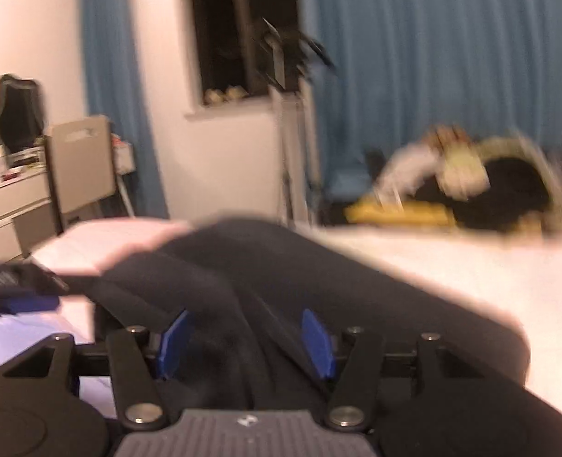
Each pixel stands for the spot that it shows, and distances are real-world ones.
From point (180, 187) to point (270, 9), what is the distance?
112.1 centimetres

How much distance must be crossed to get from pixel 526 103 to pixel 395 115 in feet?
2.04

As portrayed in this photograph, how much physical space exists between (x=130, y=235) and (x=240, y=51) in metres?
1.42

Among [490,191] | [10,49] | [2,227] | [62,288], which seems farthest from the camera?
[10,49]

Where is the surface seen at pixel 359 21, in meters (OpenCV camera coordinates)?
(0.353, -0.876, 1.242)

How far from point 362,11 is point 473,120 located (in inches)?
25.83

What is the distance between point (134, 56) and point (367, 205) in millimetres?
1526

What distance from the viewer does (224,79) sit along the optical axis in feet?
5.71

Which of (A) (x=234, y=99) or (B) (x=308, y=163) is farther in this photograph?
(A) (x=234, y=99)

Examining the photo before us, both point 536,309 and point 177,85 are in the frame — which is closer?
point 536,309

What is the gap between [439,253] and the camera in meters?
0.46

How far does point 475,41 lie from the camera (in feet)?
3.63

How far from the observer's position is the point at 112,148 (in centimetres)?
128.6

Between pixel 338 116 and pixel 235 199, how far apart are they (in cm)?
71.7

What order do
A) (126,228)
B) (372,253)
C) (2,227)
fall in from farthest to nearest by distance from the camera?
(2,227) > (126,228) > (372,253)

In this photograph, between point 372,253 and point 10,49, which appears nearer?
point 372,253

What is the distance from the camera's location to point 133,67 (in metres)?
1.66

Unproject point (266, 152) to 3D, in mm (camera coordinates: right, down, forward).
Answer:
(-70, -380, 1679)

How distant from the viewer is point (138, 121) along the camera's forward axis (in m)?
1.76

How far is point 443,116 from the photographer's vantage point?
129.2cm

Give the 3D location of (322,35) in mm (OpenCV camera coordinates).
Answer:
(194, -813, 1281)

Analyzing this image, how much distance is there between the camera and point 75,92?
170.0 cm

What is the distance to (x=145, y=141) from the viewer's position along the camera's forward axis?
182.3 cm
